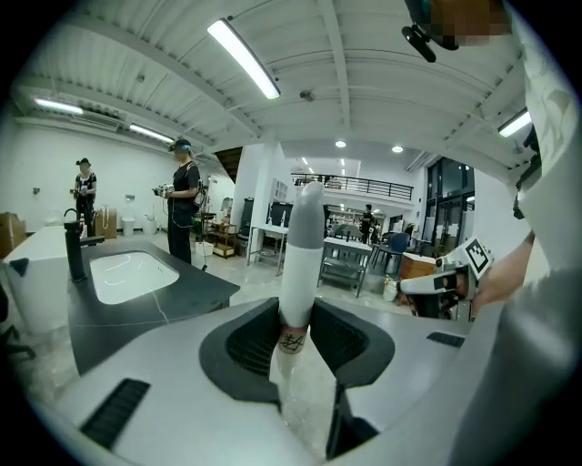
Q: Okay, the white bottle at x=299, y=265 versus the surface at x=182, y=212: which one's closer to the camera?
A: white bottle at x=299, y=265
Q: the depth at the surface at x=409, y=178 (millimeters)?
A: 5577
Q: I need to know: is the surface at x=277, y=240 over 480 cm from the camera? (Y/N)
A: N
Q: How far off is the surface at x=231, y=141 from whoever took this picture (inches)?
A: 113.9
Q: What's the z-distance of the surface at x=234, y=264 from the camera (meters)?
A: 2.356
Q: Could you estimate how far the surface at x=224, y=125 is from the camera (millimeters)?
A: 2403
